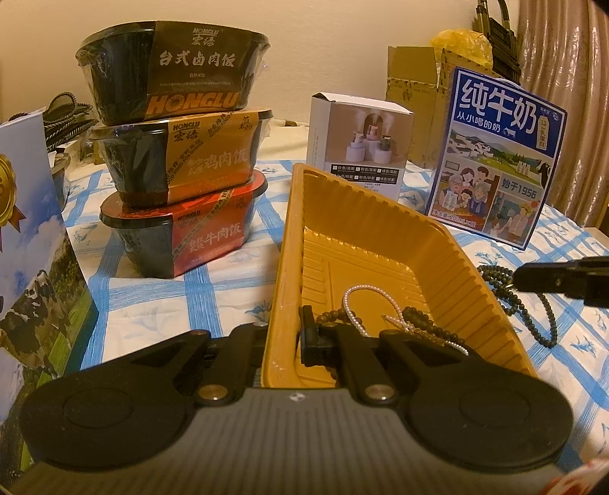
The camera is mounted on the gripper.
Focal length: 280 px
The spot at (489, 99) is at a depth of 337 millimeters.
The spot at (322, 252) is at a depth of 295 millimeters.
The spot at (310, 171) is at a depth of 296 millimeters.
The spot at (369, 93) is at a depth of 1150 millimeters.
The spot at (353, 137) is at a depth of 370 millimeters.
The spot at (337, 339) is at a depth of 95 millimeters.
